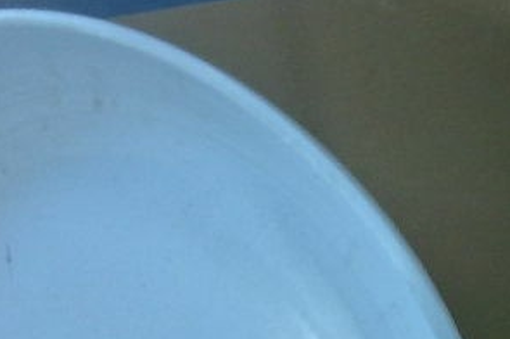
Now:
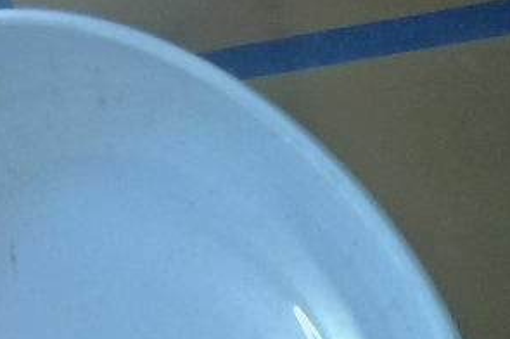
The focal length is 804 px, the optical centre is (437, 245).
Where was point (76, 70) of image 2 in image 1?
moved
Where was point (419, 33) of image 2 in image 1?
out of view
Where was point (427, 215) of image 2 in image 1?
hidden
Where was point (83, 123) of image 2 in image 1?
moved
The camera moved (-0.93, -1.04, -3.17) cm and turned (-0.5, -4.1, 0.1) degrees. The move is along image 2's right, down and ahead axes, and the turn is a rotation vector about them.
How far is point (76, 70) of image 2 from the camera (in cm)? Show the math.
In image 1: it moved, so can't triangulate
Depth by eye ≈ 16.6 cm
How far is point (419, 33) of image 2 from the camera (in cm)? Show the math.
In image 1: out of view, so can't triangulate
Depth by eye ≈ 23.5 cm
